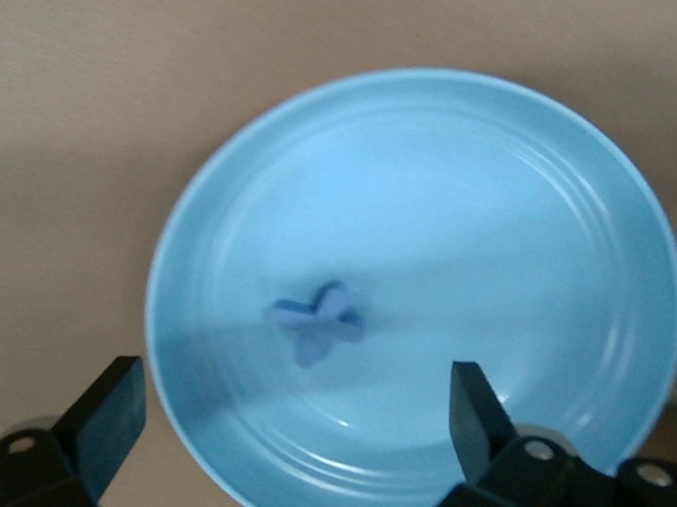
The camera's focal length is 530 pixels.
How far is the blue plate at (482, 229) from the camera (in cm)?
19.0
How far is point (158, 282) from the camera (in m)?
0.189
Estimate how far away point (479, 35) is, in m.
0.194
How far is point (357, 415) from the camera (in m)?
0.227
